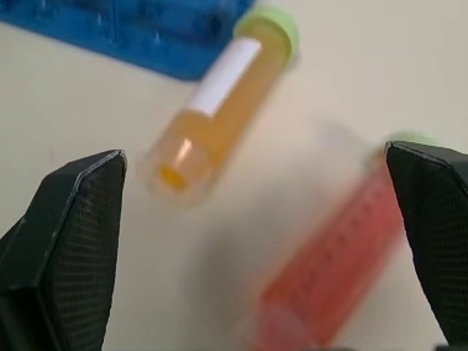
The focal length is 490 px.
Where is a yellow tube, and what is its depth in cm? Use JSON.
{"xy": [187, 160], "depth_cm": 19.5}
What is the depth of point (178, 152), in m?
0.195
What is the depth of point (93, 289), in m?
0.078
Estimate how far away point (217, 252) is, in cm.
18.4
